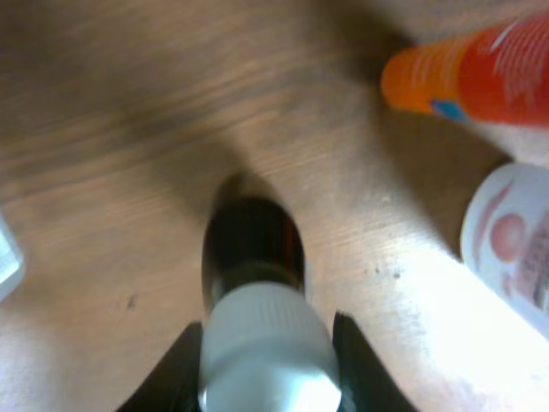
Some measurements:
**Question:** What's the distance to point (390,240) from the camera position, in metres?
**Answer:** 0.205 m

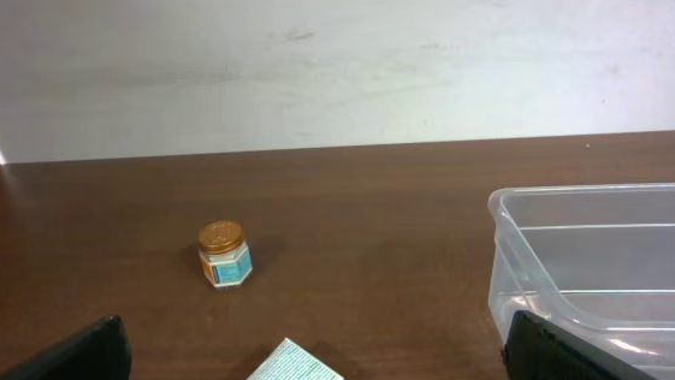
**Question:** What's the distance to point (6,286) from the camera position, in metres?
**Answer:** 0.365 m

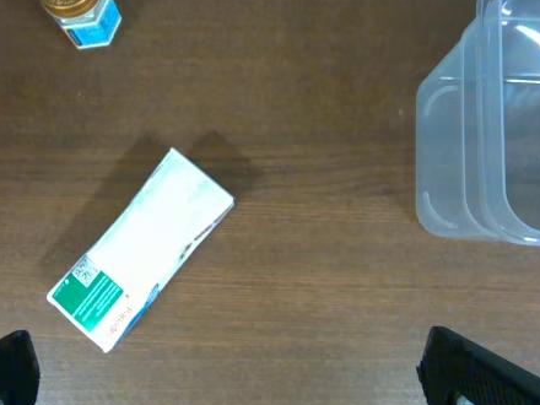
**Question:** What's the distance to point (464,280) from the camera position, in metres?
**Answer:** 0.276 m

